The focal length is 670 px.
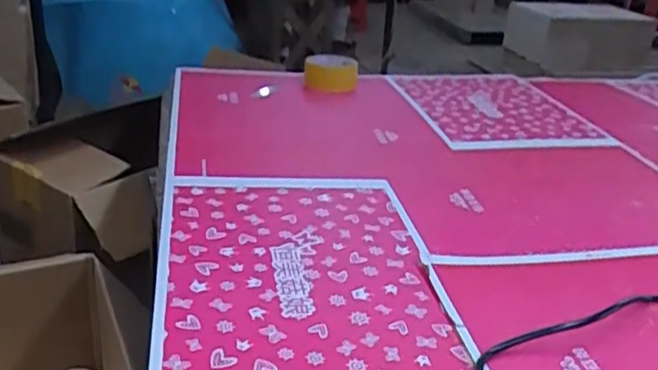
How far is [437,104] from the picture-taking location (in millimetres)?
1296

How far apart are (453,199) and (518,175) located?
144mm

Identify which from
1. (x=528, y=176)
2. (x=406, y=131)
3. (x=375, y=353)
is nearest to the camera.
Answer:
(x=375, y=353)

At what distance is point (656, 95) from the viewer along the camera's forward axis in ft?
4.80

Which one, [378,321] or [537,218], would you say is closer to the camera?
[378,321]

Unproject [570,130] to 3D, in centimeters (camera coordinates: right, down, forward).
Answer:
(42.3, -9.5, 116.3)

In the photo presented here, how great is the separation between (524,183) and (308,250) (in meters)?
0.38

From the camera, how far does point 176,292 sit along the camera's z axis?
617 millimetres

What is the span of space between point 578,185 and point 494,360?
0.43 m

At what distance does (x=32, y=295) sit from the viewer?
0.87m

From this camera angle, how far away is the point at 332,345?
1.893ft

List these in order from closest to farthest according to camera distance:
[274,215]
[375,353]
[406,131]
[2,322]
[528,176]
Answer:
[375,353]
[274,215]
[2,322]
[528,176]
[406,131]

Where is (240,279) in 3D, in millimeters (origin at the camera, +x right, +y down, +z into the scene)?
(-86, 92, 650)

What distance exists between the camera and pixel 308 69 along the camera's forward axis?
1384 millimetres

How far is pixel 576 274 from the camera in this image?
0.73m

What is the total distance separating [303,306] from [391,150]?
1.671 feet

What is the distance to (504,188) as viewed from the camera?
0.92 meters

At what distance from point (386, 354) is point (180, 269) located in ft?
0.72

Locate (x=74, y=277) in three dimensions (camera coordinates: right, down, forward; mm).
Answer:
(-338, 123, 882)

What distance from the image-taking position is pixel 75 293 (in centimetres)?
88.5

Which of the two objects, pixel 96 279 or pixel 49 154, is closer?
pixel 96 279

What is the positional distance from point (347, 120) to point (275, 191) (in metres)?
0.38

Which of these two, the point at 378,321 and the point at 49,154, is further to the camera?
the point at 49,154
